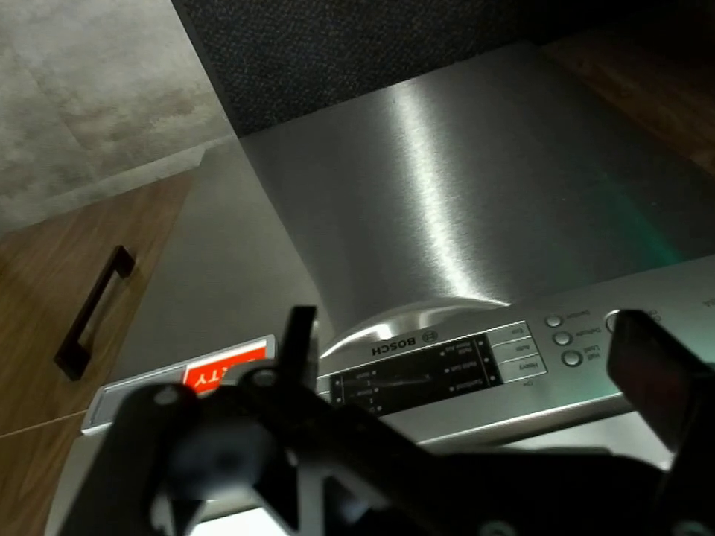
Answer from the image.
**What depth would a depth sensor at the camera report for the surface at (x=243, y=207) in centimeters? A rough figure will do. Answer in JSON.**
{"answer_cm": 74}

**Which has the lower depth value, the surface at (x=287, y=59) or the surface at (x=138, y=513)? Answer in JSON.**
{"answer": "surface at (x=138, y=513)"}

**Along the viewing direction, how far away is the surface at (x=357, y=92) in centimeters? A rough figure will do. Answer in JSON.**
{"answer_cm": 103}

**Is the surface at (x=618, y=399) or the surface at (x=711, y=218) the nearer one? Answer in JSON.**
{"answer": "surface at (x=618, y=399)"}

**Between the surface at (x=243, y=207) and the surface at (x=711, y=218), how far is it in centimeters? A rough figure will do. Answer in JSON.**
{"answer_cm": 54}

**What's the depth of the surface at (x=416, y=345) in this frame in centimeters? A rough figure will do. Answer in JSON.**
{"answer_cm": 41}

